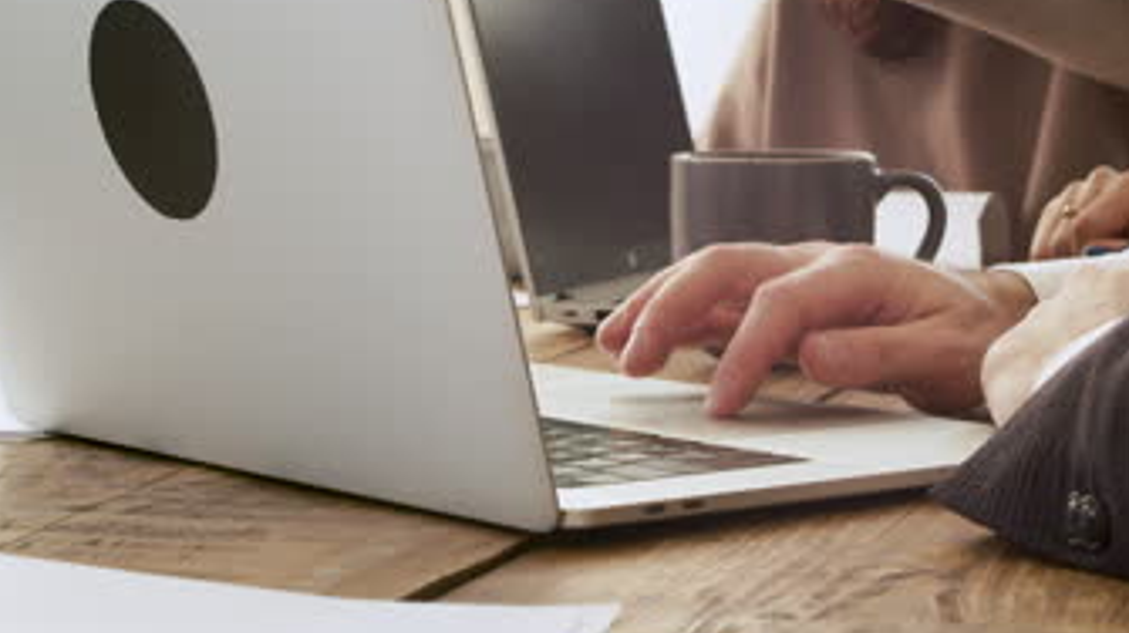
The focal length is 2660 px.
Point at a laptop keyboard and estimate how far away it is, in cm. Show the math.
Location: (635, 456)
Endpoints: (547, 452), (800, 459)
Size in pixels = √((800 − 547)² + (459 − 452)²) = 253 px
True size ≈ 8.7 cm
Distance from the camera = focal length × true size / size in pixels = 2660 × 8.7 / 253 = 91.5 cm
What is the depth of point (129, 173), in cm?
91.2
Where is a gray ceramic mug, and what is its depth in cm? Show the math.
Location: (790, 200)
Endpoints: (672, 196), (941, 200)
Size in pixels = √((941 − 672)² + (200 − 196)²) = 269 px
True size ≈ 12.3 cm
Distance from the camera = focal length × true size / size in pixels = 2660 × 12.3 / 269 = 121.6 cm
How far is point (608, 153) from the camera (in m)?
1.471
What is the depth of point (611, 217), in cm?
144.2
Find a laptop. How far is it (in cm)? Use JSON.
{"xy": [574, 106], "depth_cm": 145.2}
